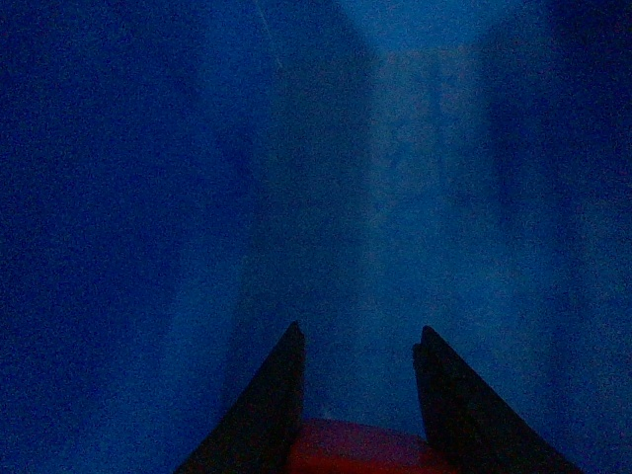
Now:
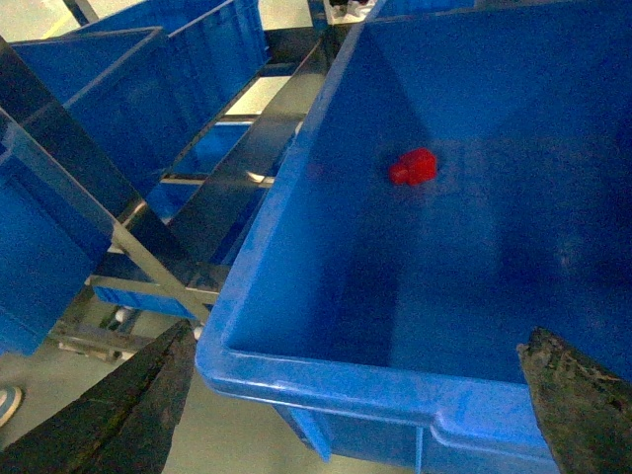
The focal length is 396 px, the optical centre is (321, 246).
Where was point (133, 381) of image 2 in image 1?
on the gripper
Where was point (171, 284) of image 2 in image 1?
out of view
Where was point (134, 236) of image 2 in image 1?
out of view
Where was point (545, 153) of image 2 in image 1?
[599, 54]
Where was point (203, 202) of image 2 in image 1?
out of view
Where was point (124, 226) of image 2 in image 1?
out of view
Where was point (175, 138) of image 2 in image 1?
out of view
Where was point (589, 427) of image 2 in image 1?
on the gripper
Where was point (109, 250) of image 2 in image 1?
out of view
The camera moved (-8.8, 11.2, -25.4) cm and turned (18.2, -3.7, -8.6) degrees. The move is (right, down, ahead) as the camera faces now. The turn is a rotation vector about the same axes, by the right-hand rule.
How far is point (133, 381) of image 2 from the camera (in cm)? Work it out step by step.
In image 1: it moves with the camera, so can't triangulate
Depth by eye ~ 7.4 cm
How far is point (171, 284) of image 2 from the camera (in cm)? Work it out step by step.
In image 1: out of view, so can't triangulate
Depth by eye ~ 46.0 cm
